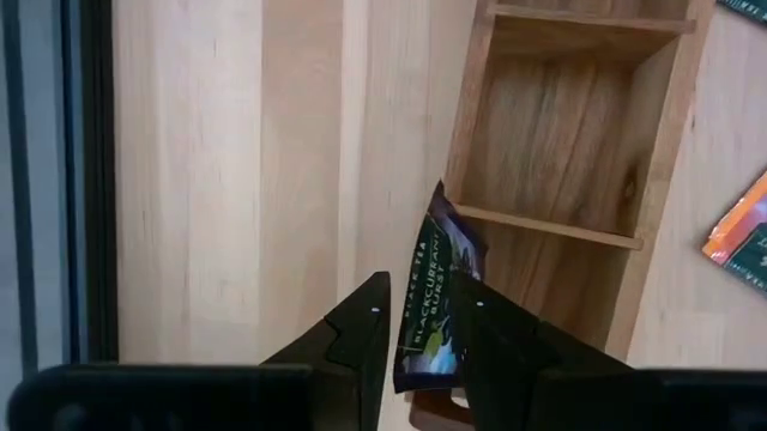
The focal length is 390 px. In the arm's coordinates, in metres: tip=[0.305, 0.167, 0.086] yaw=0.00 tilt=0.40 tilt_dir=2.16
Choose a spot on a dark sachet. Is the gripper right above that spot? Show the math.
Dark sachet: pixel (451, 250)
Where the gripper would land: (436, 270)
Gap right in the picture ~ 0.005 m
Gap up in the picture ~ 0.006 m
Picture right, in the arm's axes = (cos(yaw), sin(yaw)) = (cos(0.00), sin(0.00)) = (1.000, 0.000)
Picture up, in the arm's axes = (-sin(yaw), cos(yaw)) = (0.000, 1.000)
Move = gap right * picture right + gap up * picture up = 0.005 * (1.000, 0.000) + 0.006 * (0.000, 1.000) = (0.005, 0.006) m
Target = tip + move = (0.305, 0.167) + (0.005, 0.006) = (0.310, 0.173) m
Length of the move = sqrt(0.005**2 + 0.006**2) = 0.008 m
Lined up (within 0.02 m)? 0.008 < 0.02, so yes
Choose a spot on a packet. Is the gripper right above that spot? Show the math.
Packet: pixel (736, 246)
Where the gripper would land: (436, 270)
Gap right in the picture ~ 0.127 m
Gap up in the picture ~ 0.005 m
Picture right, in the arm's axes = (cos(yaw), sin(yaw)) = (cos(0.00), sin(0.00)) = (1.000, 0.000)
Picture up, in the arm's axes = (-sin(yaw), cos(yaw)) = (0.000, 1.000)
Move = gap right * picture right + gap up * picture up = 0.127 * (1.000, 0.000) + 0.005 * (0.000, 1.000) = (0.127, 0.005) m
Target = tip + move = (0.305, 0.167) + (0.127, 0.005) = (0.432, 0.172) m
Length of the move = sqrt(0.127**2 + 0.005**2) = 0.127 m
Lined up (within 0.02 m)? 0.127 >= 0.02, so no
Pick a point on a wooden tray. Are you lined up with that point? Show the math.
Wooden tray: pixel (581, 70)
Where the gripper would land: (436, 270)
Gap right in the picture ~ 0.061 m
Gap up in the picture ~ 0.086 m
Picture right, in the arm's axes = (cos(yaw), sin(yaw)) = (cos(0.00), sin(0.00)) = (1.000, 0.000)
Picture up, in the arm's axes = (-sin(yaw), cos(yaw)) = (0.000, 1.000)
Move = gap right * picture right + gap up * picture up = 0.061 * (1.000, 0.000) + 0.086 * (0.000, 1.000) = (0.061, 0.086) m
Target = tip + move = (0.305, 0.167) + (0.061, 0.086) = (0.366, 0.253) m
Length of the move = sqrt(0.061**2 + 0.086**2) = 0.105 m
Lined up (within 0.02 m)? 0.105 >= 0.02, so no
